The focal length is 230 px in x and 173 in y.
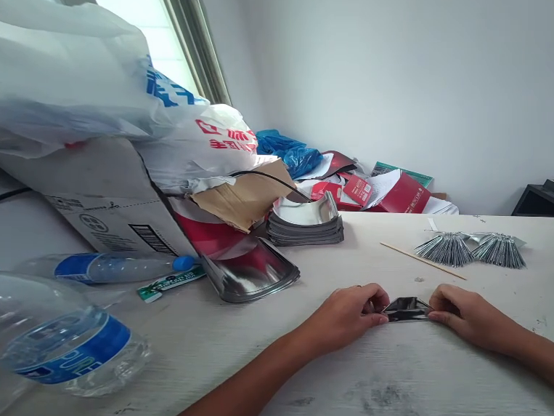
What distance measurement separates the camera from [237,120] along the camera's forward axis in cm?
57.6

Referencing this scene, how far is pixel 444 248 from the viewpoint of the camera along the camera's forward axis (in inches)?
14.39

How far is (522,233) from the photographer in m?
0.373

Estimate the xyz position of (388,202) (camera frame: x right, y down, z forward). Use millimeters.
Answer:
(452, -35, 895)

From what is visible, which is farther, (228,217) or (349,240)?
(349,240)

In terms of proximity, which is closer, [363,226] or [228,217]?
[228,217]

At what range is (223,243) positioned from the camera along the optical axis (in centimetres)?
53.2

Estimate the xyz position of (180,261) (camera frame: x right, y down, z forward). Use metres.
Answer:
(-0.147, 0.118, 0.476)

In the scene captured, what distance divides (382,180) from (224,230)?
2.660ft

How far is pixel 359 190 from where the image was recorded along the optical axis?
3.024 ft

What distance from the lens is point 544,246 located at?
32.2 cm

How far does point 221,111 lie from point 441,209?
0.974m

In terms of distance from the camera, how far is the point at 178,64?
85.8 centimetres

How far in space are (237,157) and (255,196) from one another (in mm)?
102

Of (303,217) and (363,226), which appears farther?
(363,226)

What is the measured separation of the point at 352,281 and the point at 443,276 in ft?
0.542

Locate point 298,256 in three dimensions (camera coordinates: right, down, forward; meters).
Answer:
(0.041, 0.130, 0.480)

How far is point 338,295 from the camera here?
294mm

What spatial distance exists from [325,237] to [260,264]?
13.8 cm

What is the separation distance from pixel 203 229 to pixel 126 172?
5.88 inches

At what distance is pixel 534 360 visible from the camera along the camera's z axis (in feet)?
0.543
